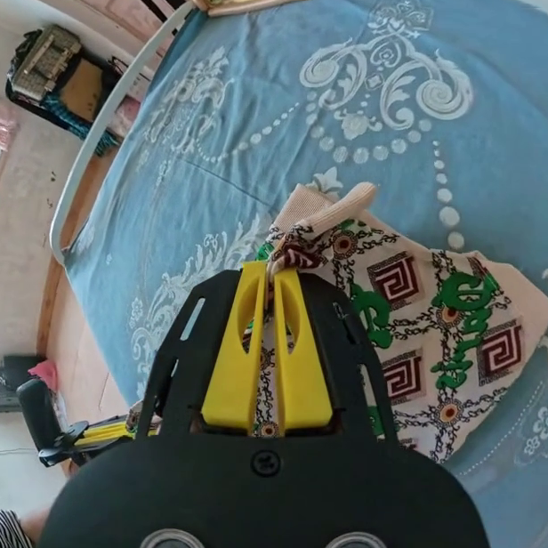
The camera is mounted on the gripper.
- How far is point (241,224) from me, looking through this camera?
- It's roughly 42.3 centimeters from the lens.
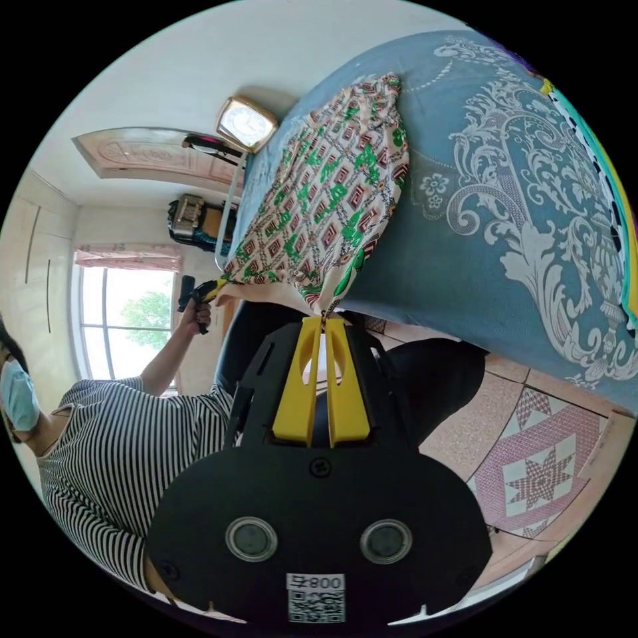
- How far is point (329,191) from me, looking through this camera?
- It's roughly 44.3 centimeters from the lens.
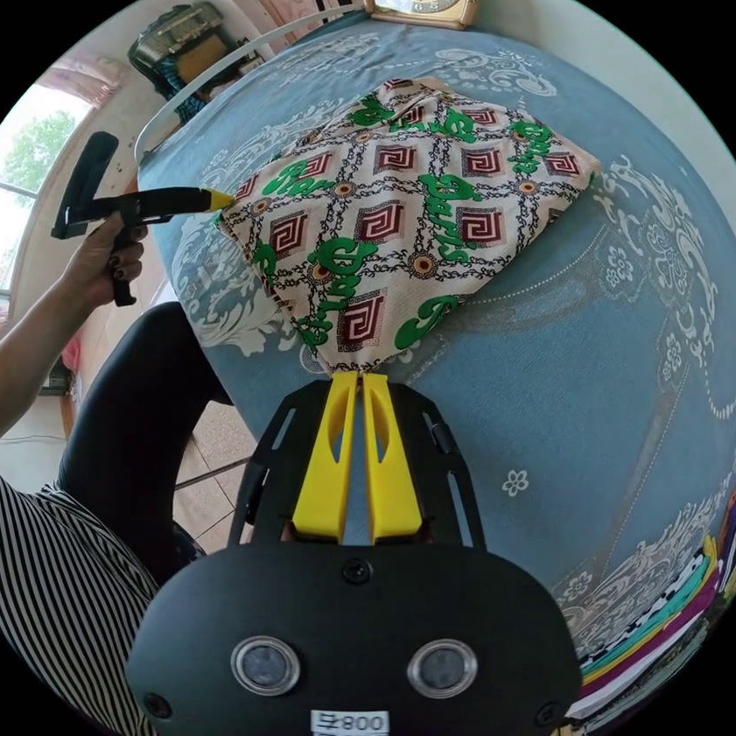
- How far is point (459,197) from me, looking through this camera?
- It's roughly 24.9 centimeters from the lens.
